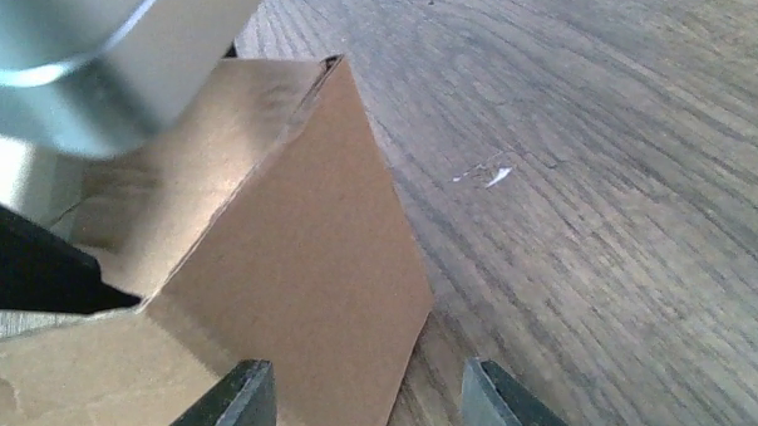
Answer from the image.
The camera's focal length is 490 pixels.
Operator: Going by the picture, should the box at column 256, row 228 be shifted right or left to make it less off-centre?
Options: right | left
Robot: right
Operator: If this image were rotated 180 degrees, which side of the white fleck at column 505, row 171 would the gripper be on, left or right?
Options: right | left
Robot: right
